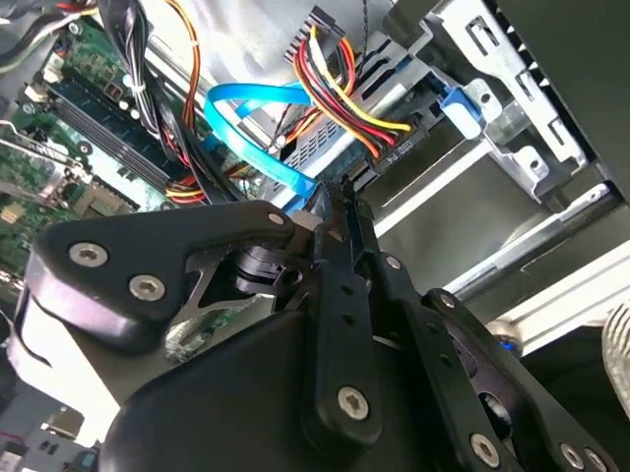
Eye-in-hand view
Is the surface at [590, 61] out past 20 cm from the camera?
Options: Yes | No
No
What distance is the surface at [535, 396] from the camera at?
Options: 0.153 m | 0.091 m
0.091 m
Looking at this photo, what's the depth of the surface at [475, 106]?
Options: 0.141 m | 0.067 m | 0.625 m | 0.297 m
0.141 m
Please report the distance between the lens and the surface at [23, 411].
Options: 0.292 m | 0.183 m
0.292 m
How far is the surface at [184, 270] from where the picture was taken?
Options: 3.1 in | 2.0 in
3.1 in
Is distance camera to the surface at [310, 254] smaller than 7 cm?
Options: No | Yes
No
